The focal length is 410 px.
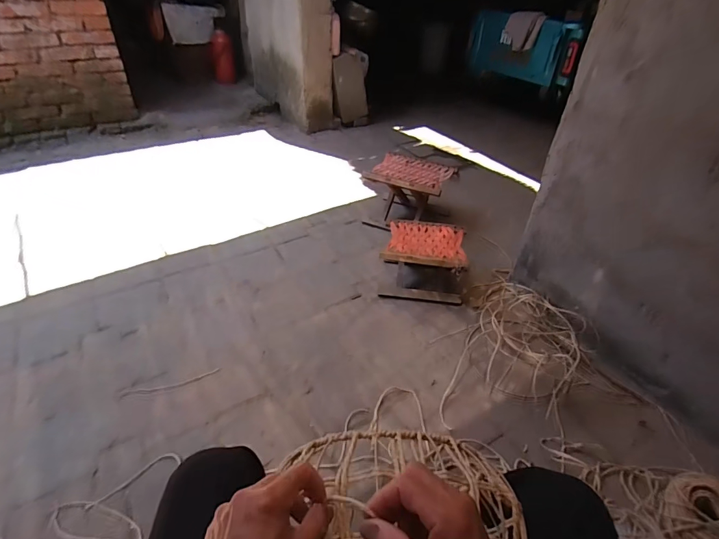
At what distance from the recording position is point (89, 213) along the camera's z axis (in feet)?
5.908

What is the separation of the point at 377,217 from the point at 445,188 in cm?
64.7

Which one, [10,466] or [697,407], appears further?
[697,407]

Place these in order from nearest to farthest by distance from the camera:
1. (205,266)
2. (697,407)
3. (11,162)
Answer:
(697,407) < (205,266) < (11,162)

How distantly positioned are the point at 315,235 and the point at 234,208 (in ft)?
1.620

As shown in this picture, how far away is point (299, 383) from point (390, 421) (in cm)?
26.9

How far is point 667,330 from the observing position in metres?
1.048

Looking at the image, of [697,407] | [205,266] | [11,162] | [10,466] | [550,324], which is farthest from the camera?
[11,162]

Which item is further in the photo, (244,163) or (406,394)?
(244,163)

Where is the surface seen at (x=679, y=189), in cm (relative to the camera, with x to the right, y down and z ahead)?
(73.1, -18.2, 90.7)

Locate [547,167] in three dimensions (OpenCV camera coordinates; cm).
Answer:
(56.4, -30.4, 119.8)

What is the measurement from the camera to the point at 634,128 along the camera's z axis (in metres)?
0.956

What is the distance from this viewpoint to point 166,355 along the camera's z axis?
118.8 cm

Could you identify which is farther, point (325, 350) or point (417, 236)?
point (417, 236)

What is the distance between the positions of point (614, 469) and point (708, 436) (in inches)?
12.43

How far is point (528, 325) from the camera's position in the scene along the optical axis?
134.8cm

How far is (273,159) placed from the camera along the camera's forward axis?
2.390 metres

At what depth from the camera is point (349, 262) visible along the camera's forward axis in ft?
5.149

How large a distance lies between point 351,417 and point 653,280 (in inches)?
33.45

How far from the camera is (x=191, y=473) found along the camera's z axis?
0.475 m

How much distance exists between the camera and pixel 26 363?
1.143 metres

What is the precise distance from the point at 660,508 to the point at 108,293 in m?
1.649

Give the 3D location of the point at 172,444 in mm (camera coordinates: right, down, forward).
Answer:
(-442, 415, 981)
